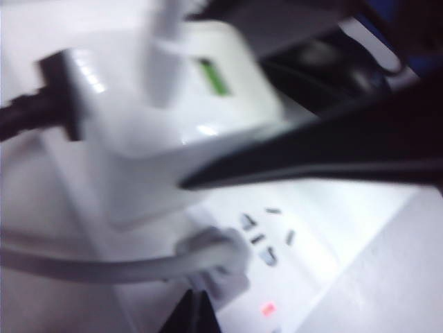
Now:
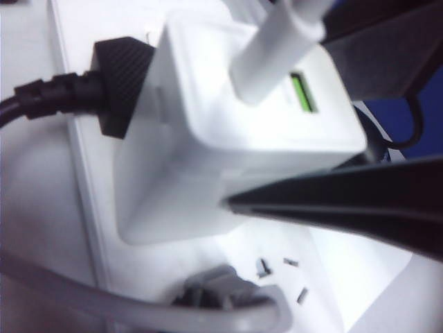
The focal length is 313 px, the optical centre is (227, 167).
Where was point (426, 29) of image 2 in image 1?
out of view
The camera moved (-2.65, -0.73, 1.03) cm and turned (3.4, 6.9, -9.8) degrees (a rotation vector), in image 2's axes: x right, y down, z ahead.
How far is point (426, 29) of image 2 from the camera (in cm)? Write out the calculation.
In image 1: out of view, so can't triangulate
Depth by eye ≈ 8.8 cm
